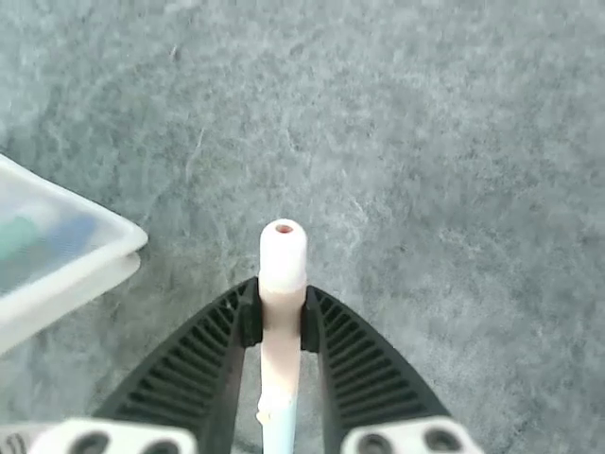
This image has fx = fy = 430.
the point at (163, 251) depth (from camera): 0.252 m
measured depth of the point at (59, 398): 0.245 m
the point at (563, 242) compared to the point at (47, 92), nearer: the point at (563, 242)
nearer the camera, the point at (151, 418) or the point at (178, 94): the point at (151, 418)
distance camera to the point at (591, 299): 0.232 m
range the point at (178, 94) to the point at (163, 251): 0.100 m
